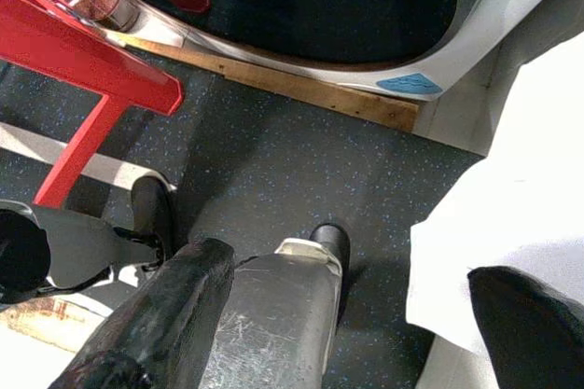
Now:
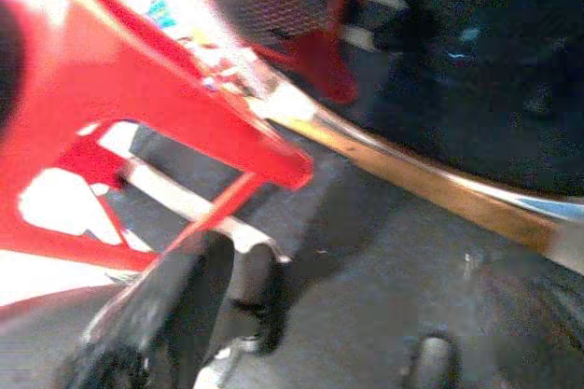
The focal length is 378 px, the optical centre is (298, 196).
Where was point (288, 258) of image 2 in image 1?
[176, 185]
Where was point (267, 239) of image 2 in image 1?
[150, 171]
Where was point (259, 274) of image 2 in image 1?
[148, 205]
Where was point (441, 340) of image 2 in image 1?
[331, 227]
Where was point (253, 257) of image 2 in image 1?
[138, 190]
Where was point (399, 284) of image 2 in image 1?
[286, 186]
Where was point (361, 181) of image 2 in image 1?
[234, 94]
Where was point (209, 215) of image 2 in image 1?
[70, 151]
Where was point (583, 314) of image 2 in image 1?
on the gripper
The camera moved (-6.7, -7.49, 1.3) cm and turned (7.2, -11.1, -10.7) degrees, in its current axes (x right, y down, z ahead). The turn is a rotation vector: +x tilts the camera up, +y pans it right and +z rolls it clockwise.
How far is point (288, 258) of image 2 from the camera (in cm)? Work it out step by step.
Match in image 1: (176, 185)
Lens distortion: small
Corrected for the turn = (176, 185) rotated by (-7.2, 11.1, 10.7) degrees = (252, 217)
Disparity in y = 217 − 258 = -41 px
Pixels from centre = 217 − 196 = 21 px
Depth = (focal length × move down − pixels from centre × move ahead) / disparity = (378 × (-7.49) − 21 × 1.3) / (-41) = (-2831.22 − 27.3) / (-41) = -2858.52 / (-41) = 69.7 cm
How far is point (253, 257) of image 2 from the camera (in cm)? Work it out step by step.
Match in image 1: (138, 190)
Lens distortion: small
Corrected for the turn = (138, 190) rotated by (-7.2, 11.1, 10.7) degrees = (218, 215)
Disparity in y = 215 − 257 = -42 px
Pixels from centre = 215 − 196 = 19 px
Depth = (focal length × move down − pixels from centre × move ahead) / disparity = (378 × (-7.49) − 19 × 1.3) / (-42) = (-2831.22 − 24.7) / (-42) = -2855.92 / (-42) = 68.0 cm
